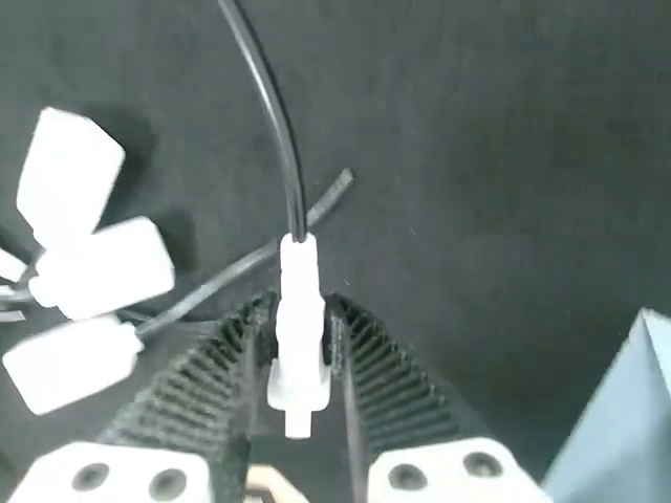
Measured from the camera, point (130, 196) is 220 mm away.
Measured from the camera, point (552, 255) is 236 mm away.
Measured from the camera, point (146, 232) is 218 mm away.
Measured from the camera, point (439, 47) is 211 mm away.
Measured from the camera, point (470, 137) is 221 mm away.
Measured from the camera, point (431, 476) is 74 mm away.
